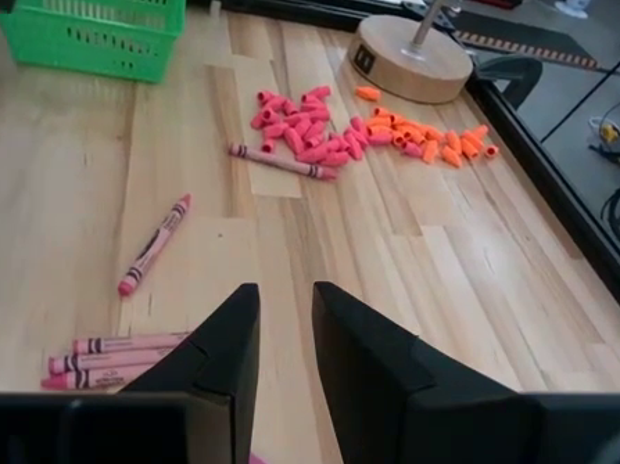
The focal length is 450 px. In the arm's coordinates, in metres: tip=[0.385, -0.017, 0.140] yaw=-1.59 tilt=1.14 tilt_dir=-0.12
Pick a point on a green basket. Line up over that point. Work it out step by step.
Green basket: pixel (97, 21)
Where the gripper would land: below the image
Offset right in the image ≈ -0.118 m
Offset up in the image ≈ 0.303 m
Image right, in the arm's axes = (cos(yaw), sin(yaw)) = (cos(-1.59), sin(-1.59)) = (-0.019, -1.000)
Image up, in the arm's axes = (-sin(yaw), cos(yaw)) = (1.000, -0.019)
Move = offset right × image right + offset up × image up = -0.118 × (-0.019, -1.000) + 0.303 × (1.000, -0.019) = (0.305, 0.112) m
Goal = tip + move = (0.385, -0.017) + (0.305, 0.112) = (0.690, 0.095) m
Length of the move = √(0.305² + 0.112²) = 0.325 m
Lined up before the move (within 0.02 m)? 0.325 ≥ 0.02, so no
